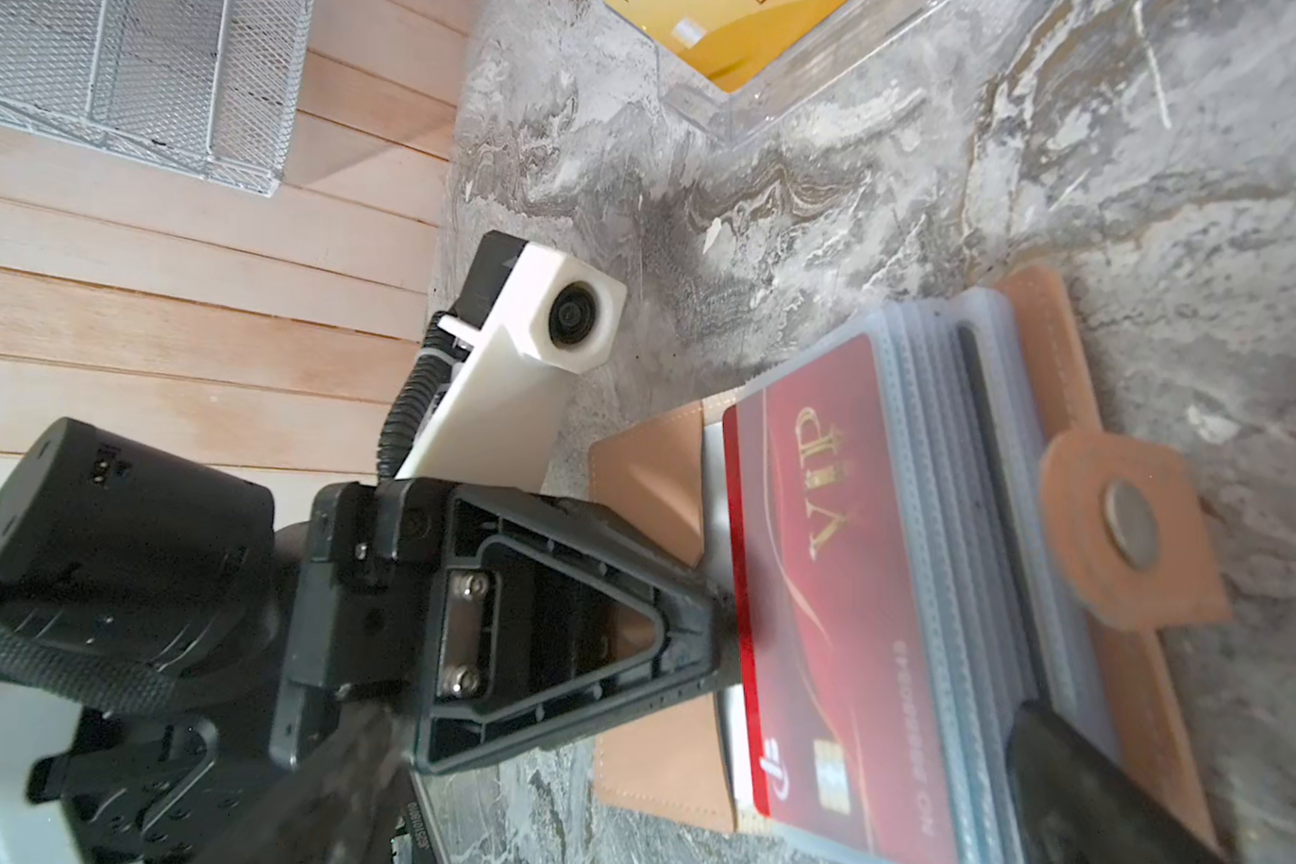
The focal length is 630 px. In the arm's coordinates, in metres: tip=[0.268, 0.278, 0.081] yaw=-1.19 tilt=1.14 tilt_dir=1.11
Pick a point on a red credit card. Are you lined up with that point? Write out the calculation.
Red credit card: at (840, 709)
Going straight down, the gripper lands at: (861, 708)
Error right in the picture ~ -0.006 m
Error up in the picture ~ -0.001 m
Picture right, in the arm's axes = (cos(yaw), sin(yaw)) = (cos(-1.19), sin(-1.19)) = (0.372, -0.928)
Picture up, in the arm's axes = (-sin(yaw), cos(yaw)) = (0.928, 0.372)
Move = error right * picture right + error up * picture up = -0.006 * (0.372, -0.928) + (-0.001) * (0.928, 0.372) = (-0.003, 0.005) m
Target = tip + move = (0.268, 0.278) + (-0.003, 0.005) = (0.265, 0.283) m
Length of the move = sqrt((-0.003)**2 + 0.005**2) = 0.006 m
Lined up (within 0.02 m)? 0.006 < 0.02, so yes
